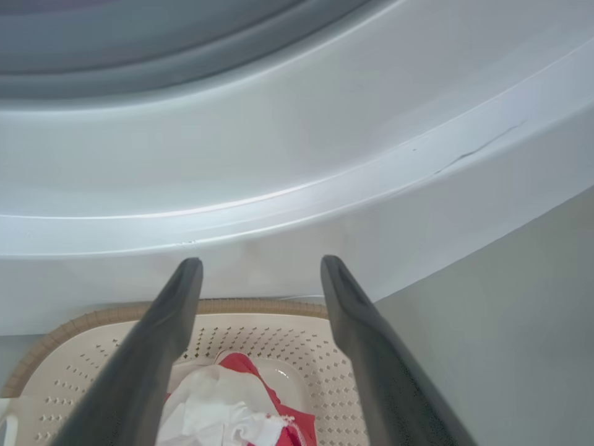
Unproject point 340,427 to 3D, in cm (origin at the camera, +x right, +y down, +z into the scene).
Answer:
(4.0, 18.7, 26.7)

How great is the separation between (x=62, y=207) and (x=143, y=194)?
4.7cm

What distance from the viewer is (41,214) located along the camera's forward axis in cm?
15.3

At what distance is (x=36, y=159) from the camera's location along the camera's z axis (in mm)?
126

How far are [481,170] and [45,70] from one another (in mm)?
219

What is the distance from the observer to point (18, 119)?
11.0cm

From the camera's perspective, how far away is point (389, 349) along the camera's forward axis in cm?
6.6

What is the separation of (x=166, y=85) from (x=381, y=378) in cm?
12.4

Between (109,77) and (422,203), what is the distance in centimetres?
18.6

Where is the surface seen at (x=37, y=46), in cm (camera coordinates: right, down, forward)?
(-8.8, -6.1, 9.2)

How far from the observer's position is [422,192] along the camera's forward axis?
0.642 ft

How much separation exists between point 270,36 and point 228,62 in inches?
0.71

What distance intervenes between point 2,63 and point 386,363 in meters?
0.153

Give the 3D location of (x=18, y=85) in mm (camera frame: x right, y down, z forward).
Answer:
(-104, -52, 100)

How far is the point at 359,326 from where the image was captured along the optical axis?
0.074m

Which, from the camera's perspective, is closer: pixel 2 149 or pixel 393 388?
pixel 393 388

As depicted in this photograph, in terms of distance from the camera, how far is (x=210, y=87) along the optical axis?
0.122 meters

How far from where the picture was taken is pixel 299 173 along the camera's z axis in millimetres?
169

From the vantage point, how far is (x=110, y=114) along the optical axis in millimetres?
119
